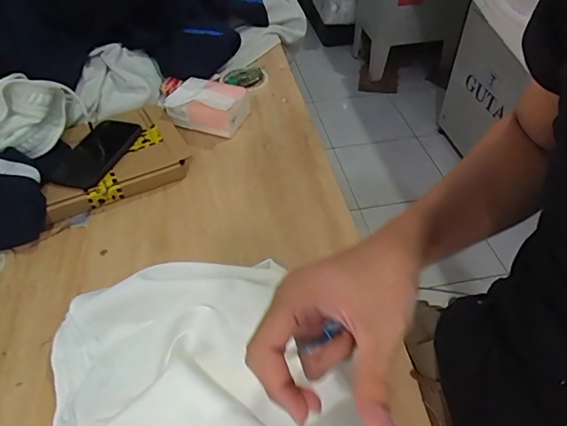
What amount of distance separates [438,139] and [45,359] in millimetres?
2058

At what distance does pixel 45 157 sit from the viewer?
66.0 cm

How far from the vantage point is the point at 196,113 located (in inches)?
29.57

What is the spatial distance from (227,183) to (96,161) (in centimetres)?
22.5

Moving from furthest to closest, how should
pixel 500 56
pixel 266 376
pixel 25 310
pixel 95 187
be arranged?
pixel 500 56
pixel 95 187
pixel 25 310
pixel 266 376

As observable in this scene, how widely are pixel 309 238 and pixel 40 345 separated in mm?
344

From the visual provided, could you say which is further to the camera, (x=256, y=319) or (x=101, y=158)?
(x=101, y=158)

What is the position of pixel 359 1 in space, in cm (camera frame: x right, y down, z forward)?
(39.8, -111.1, 229.9)

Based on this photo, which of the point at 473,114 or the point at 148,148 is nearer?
the point at 148,148

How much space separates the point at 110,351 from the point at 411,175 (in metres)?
1.852

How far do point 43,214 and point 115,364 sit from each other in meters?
0.285

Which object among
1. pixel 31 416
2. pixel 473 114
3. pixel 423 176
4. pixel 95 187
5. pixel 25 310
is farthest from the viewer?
pixel 423 176

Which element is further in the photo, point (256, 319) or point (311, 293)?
point (256, 319)

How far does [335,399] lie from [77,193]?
0.454m

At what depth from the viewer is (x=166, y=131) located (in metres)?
0.742

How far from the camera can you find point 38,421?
1.434ft

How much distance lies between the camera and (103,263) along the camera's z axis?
0.577 metres

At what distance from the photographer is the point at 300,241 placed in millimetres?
592

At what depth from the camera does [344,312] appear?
27.7cm

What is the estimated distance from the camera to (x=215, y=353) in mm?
440

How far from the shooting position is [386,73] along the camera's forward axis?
2.363 metres

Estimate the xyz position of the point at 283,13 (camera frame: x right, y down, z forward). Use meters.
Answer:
(0.001, -0.480, 1.058)

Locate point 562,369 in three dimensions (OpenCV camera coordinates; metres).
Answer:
(0.200, 0.112, 0.315)
